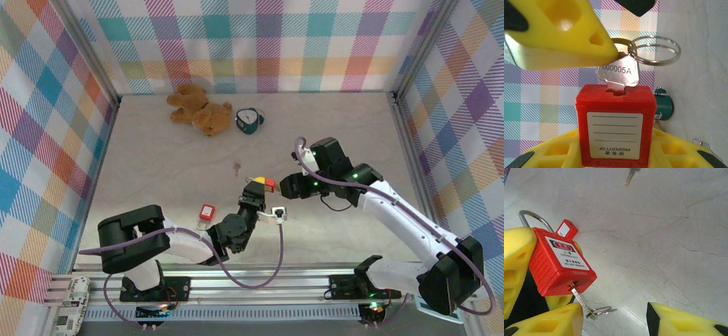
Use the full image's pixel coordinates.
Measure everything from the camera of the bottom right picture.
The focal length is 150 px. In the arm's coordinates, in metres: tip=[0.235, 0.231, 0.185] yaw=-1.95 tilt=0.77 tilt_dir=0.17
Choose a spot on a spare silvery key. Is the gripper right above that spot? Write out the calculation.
Spare silvery key: at (633, 169)
Where the gripper would land: (663, 291)
Gap right in the picture ~ -0.040 m
Gap up in the picture ~ 0.231 m
Picture right, in the arm's axes = (cos(yaw), sin(yaw)) = (cos(-1.95), sin(-1.95)) = (-0.370, -0.929)
Picture up, in the arm's axes = (-sin(yaw), cos(yaw)) = (0.929, -0.370)
Move = gap right * picture right + gap up * picture up = -0.040 * (-0.370, -0.929) + 0.231 * (0.929, -0.370) = (0.229, -0.048) m
Goal = tip + move = (0.235, 0.231) + (0.229, -0.048) = (0.464, 0.183) m
Distance to move = sqrt(0.229**2 + (-0.048)**2) = 0.234 m
Lined up (within 0.02 m)? 0.234 >= 0.02, so no
